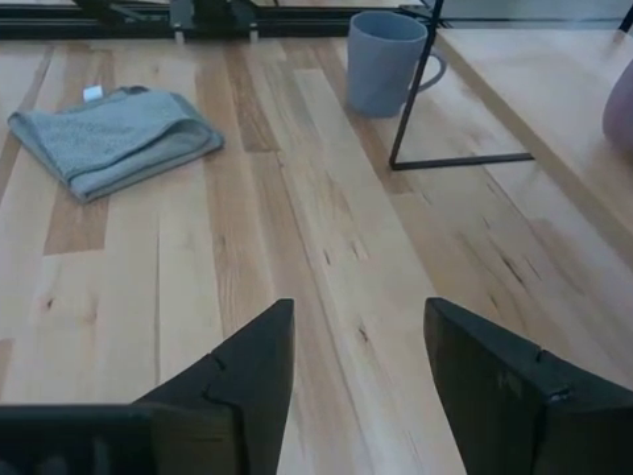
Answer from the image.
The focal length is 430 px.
The remaining forward travel before the fingers are even with the grey-blue cloth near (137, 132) is 14 inches.
The remaining forward travel before the fingers are even with the dusty blue mug is 16 inches.
Taken left-right from the claw, the grey-blue cloth is located 8 inches to the left.
To reach the dusty blue mug, the hand has to go right.
